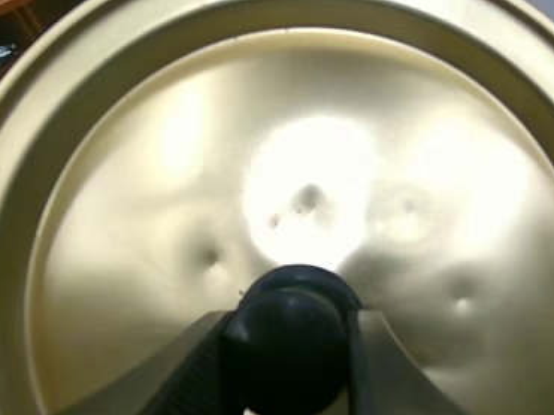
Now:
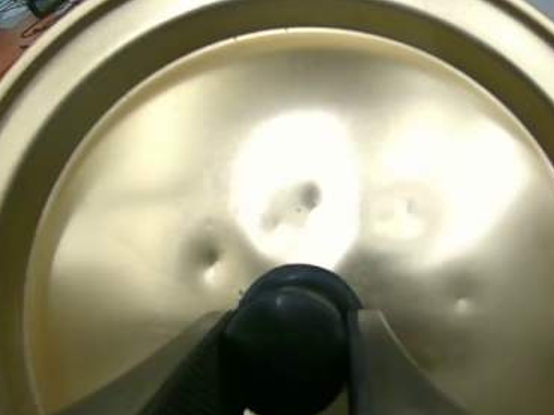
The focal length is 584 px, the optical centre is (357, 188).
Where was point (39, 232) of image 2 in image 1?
moved
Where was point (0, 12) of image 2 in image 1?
out of view
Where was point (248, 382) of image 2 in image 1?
on the gripper
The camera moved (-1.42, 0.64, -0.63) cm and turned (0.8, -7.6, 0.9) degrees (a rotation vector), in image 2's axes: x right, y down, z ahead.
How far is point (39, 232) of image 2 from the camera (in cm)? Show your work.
Same point in image 1: it moved, so can't triangulate
Estimated depth ≈ 15.3 cm
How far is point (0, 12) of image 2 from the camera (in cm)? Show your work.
Same point in image 1: out of view, so can't triangulate
Estimated depth ≈ 247.6 cm
